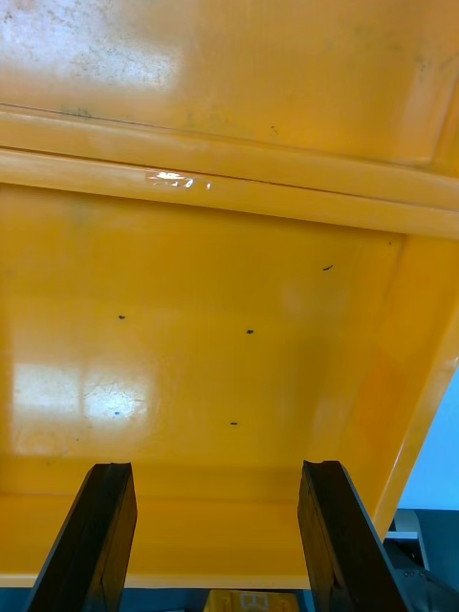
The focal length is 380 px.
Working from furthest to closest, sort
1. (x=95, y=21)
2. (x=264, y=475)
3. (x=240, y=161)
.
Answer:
1. (x=264, y=475)
2. (x=95, y=21)
3. (x=240, y=161)

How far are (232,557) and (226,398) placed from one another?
0.435ft

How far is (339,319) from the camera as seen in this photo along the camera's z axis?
28.5 centimetres

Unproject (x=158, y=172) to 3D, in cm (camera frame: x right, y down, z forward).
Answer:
(-2.9, -5.8, 17.7)

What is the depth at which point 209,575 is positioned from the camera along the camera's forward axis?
0.293 metres

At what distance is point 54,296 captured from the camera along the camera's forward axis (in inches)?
10.27

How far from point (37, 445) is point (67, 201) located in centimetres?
20.2

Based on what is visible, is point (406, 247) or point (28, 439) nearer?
point (406, 247)

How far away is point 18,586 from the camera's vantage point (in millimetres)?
281

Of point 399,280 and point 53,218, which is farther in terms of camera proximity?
point 399,280

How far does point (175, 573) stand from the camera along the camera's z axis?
290mm

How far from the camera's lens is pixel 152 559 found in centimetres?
29.6

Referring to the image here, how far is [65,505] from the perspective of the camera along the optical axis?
0.322 m

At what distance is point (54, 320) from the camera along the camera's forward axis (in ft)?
0.877

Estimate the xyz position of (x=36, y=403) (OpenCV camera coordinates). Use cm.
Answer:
(-14.4, 8.3, 29.2)

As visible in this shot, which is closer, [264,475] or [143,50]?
[143,50]

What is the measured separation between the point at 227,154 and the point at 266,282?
11.3cm

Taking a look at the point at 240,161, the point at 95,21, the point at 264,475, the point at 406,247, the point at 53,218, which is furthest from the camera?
the point at 264,475

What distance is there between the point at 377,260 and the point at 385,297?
31mm

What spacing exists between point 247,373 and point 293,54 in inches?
8.58

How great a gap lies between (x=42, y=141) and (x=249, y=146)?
0.094m

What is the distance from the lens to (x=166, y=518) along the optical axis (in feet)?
1.069

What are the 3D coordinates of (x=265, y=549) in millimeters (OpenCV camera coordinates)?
(38, 214, 315)
